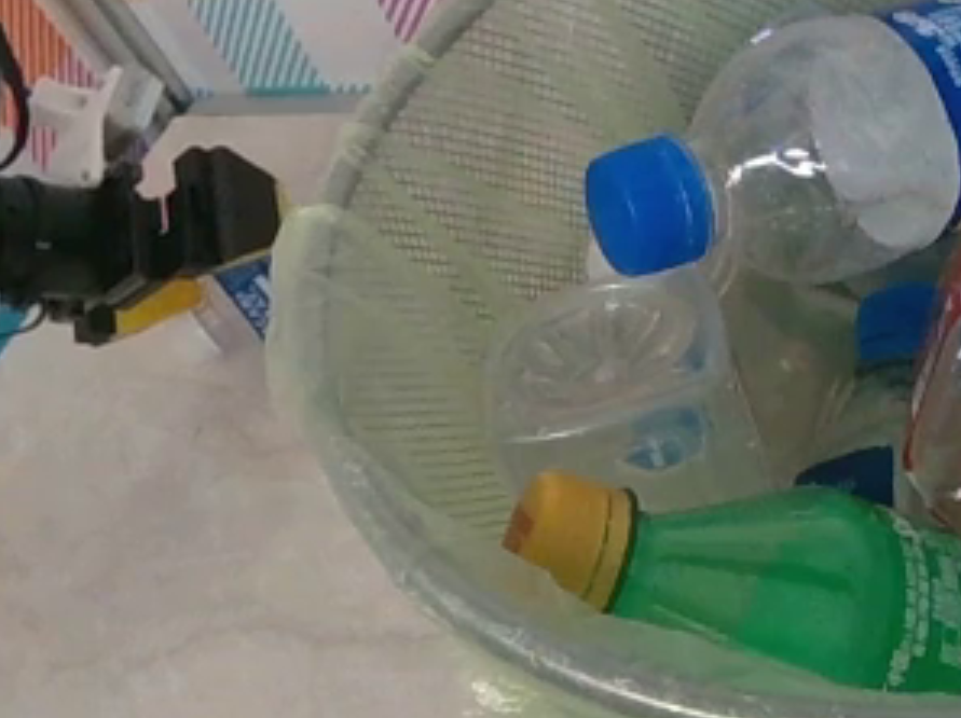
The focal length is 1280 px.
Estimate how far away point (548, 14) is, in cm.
34.8
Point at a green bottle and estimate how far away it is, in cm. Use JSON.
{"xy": [813, 580], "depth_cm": 23.4}
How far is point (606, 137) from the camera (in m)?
0.36
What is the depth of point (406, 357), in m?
0.29
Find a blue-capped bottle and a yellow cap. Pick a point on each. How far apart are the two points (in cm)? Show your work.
Blue-capped bottle: at (855, 137), depth ≈ 27.9 cm
Yellow cap: at (571, 525), depth ≈ 24.2 cm
Offset across the image ≈ 10.6 cm
Depth offset = 27.9 - 24.2 = 3.7 cm
Distance = √(offset across the image² + depth offset²) = √(10.6² + 3.7²) = 11.2 cm
